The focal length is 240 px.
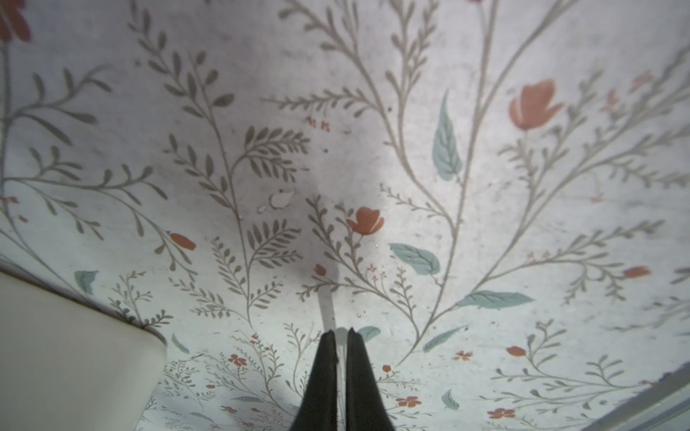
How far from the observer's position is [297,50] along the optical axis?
0.200 ft

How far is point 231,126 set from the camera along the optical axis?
0.074 meters

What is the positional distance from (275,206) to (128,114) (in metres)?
0.052

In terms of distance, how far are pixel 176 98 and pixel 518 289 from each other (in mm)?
139

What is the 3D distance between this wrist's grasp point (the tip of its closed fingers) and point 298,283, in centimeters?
3.2

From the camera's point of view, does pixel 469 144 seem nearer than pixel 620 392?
Yes

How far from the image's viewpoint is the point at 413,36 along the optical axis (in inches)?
2.24

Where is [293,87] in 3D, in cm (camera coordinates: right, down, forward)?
(-1.3, -3.1, 6.6)

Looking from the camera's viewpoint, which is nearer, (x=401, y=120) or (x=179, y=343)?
(x=401, y=120)

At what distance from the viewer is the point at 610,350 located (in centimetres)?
11.5

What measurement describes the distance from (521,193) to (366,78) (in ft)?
0.193

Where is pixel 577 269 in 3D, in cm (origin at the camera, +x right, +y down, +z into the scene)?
(8.8, 2.1, 9.0)

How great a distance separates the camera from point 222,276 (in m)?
0.115

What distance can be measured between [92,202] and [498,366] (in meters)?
0.209

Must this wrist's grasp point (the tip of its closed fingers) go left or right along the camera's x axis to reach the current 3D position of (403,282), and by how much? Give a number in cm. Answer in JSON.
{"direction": "right", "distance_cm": 2.7}

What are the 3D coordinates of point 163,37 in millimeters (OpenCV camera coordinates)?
(-47, -42, 63)

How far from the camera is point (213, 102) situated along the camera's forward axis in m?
0.070

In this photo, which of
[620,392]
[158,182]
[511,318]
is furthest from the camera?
[620,392]

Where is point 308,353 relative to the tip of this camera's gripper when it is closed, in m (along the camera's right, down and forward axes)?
(-0.020, 0.032, 0.053)

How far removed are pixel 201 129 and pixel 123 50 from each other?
25 mm

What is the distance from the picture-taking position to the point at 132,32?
63mm

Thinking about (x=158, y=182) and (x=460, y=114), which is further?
(x=158, y=182)

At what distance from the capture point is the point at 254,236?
0.098 meters

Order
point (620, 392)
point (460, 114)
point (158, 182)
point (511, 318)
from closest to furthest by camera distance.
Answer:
1. point (460, 114)
2. point (158, 182)
3. point (511, 318)
4. point (620, 392)

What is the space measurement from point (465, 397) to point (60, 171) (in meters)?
0.238

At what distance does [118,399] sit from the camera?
4.84 inches

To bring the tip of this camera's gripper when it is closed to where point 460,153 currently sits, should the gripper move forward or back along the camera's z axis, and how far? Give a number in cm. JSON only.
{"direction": "back", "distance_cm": 2.3}
